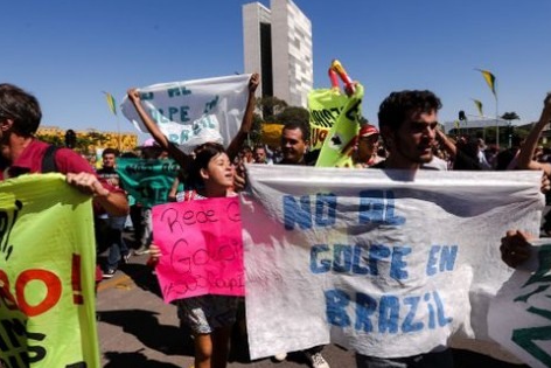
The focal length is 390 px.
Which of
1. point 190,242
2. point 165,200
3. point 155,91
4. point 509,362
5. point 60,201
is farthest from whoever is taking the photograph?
point 165,200

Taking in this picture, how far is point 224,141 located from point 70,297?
2235 millimetres

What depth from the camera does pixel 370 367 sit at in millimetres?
1761

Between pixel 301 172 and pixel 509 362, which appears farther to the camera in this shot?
pixel 509 362

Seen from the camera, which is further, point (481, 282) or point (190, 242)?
point (190, 242)

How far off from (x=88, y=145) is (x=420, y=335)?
144ft

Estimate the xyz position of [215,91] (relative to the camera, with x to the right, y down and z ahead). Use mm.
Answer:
(-573, -887, 3755)

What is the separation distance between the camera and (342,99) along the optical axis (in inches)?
160

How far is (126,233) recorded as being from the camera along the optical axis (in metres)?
9.31

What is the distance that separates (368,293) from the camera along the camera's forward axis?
1820mm

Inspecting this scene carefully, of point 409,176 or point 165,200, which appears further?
point 165,200

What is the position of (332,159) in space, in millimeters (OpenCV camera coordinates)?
(432, -188, 2965)

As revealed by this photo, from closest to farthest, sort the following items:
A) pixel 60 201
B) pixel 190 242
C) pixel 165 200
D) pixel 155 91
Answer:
pixel 60 201 → pixel 190 242 → pixel 155 91 → pixel 165 200

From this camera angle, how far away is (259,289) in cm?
198

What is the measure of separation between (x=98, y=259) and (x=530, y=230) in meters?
6.51

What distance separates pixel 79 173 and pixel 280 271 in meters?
1.04

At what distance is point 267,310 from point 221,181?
92cm

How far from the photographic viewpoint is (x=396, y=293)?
1.78 metres

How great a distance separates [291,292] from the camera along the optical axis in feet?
6.44

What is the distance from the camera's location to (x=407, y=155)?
180cm

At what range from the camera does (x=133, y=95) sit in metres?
3.62

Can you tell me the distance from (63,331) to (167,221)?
803 millimetres

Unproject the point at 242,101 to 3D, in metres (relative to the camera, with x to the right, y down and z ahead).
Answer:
(-0.31, -0.77, 3.64)
